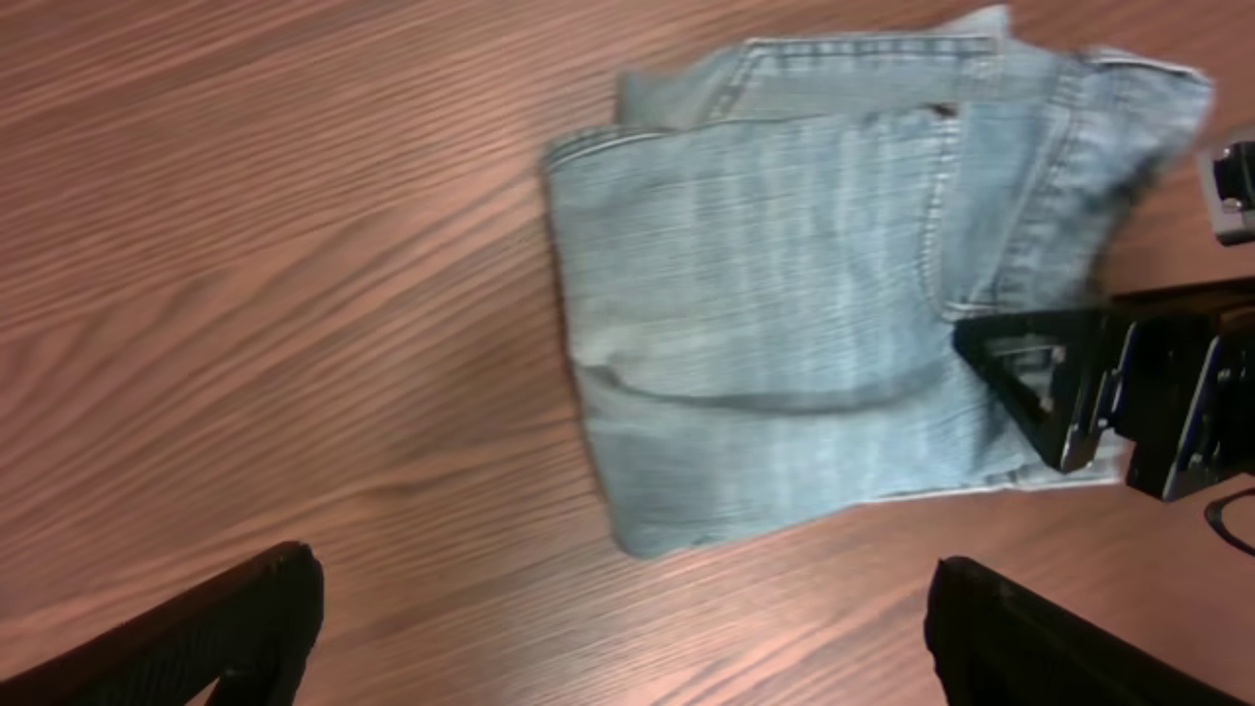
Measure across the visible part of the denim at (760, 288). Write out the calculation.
Actual size ≈ 29.0 cm
Opposite edges: (568, 320), (1112, 231)
Size in the image = sqrt((1112 - 568)^2 + (320 - 231)^2) = 551 px
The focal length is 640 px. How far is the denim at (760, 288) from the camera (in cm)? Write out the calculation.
Depth = focal length * actual size / size in the image = 640 * 29.0 / 551 = 33.7 cm
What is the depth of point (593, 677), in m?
0.343
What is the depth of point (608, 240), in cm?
31.0
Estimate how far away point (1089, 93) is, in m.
0.315
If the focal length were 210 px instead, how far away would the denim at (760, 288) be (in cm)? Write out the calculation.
Depth = focal length * actual size / size in the image = 210 * 29.0 / 551 = 11.1 cm
